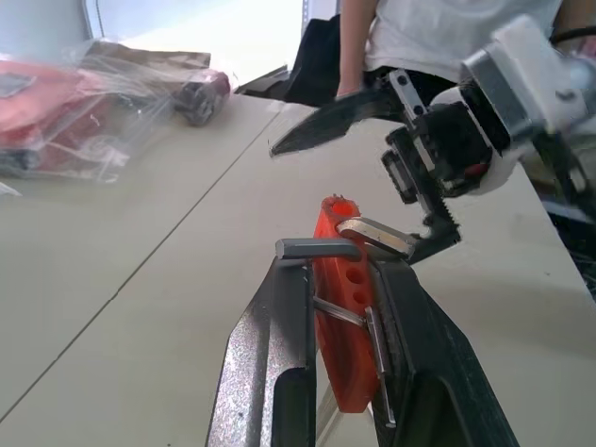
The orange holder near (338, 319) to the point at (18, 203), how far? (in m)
roughly 0.399 meters

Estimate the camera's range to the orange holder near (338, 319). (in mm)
Maybe 78 millimeters.

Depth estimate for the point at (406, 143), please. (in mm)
Estimated at 194 millimeters.

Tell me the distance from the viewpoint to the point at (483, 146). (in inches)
7.0 inches or so.

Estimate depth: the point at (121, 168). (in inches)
15.3 inches from the camera.

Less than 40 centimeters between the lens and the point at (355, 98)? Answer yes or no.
Yes.

